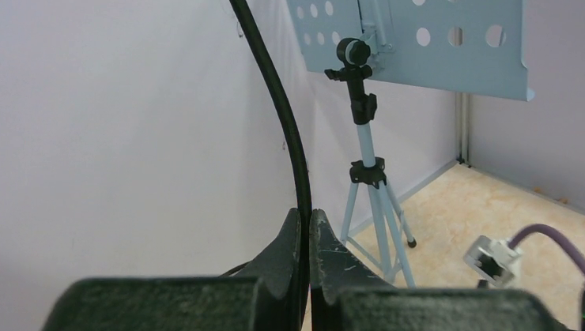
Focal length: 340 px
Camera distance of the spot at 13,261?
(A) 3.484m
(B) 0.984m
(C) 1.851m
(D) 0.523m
(D) 0.523m
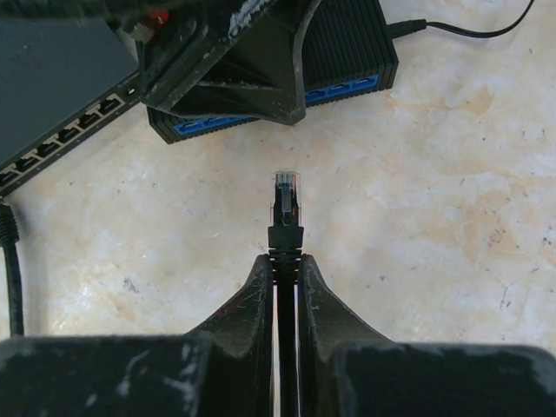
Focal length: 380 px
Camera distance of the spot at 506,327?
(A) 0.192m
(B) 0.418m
(A) 0.192m
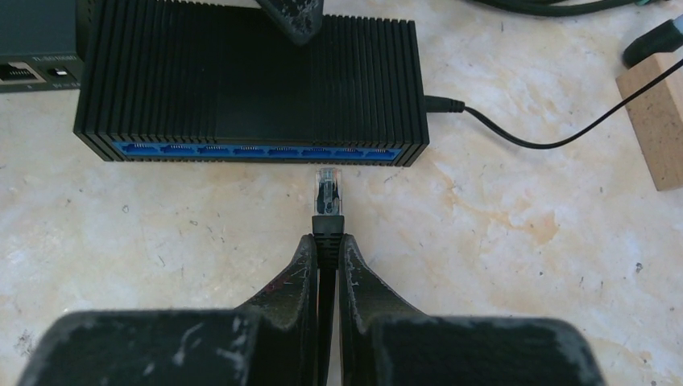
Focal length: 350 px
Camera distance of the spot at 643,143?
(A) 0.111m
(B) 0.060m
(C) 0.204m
(C) 0.204m
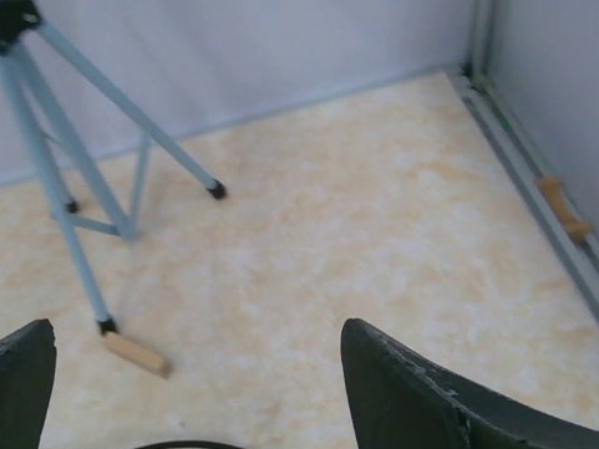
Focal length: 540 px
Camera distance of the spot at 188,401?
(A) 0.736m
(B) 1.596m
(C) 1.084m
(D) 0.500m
(D) 0.500m
